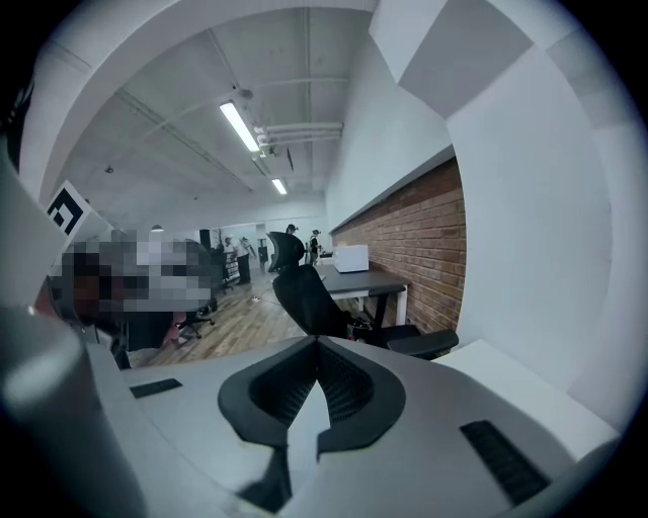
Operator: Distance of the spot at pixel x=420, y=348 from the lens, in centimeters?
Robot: 39 cm
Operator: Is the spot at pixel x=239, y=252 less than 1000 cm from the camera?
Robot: yes
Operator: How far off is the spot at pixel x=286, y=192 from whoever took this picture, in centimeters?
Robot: 449 cm
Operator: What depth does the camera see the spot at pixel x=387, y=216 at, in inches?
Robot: 52 in
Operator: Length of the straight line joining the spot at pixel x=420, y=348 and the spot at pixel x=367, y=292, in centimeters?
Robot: 61 cm
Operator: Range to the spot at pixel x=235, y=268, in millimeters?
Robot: 4252 mm
